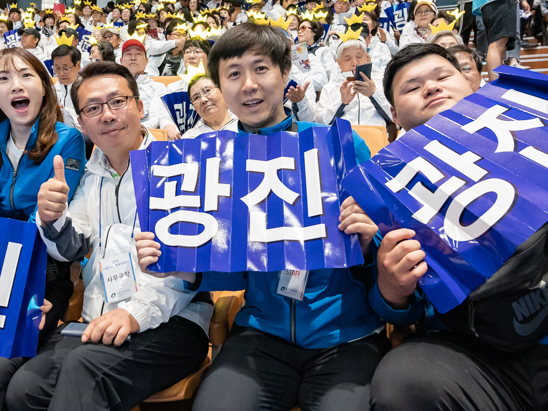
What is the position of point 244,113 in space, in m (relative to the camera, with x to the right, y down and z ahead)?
(-0.09, -0.27, 1.40)

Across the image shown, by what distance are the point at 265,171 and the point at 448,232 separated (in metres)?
0.43

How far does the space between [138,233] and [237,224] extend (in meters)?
0.25

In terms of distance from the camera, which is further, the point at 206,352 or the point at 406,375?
the point at 206,352

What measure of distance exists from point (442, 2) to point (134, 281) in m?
15.1

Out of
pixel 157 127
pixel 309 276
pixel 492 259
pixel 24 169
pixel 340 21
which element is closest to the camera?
pixel 492 259

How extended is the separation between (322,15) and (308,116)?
19.1 ft

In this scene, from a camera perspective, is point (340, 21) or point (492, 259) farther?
point (340, 21)

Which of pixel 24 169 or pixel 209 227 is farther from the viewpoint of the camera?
pixel 24 169

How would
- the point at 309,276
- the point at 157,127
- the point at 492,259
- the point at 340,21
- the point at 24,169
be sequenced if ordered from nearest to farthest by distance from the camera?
1. the point at 492,259
2. the point at 309,276
3. the point at 24,169
4. the point at 157,127
5. the point at 340,21

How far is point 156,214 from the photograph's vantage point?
3.96 feet

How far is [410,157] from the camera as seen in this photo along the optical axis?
1.12 meters

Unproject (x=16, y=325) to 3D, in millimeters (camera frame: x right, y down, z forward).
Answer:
(-725, 336, 1278)

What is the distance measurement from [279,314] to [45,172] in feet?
3.10

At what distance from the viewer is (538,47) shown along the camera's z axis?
7.57 meters

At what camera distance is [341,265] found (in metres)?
1.13

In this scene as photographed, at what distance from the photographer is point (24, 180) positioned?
5.20 ft

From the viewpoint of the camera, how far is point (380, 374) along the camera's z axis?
3.57ft

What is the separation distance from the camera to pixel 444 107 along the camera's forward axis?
4.11 feet

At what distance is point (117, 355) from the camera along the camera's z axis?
1.20m

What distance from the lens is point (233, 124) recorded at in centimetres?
237

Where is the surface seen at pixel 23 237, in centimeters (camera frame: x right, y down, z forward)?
(-74, 9, 133)

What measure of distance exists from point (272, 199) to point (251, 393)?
463 mm
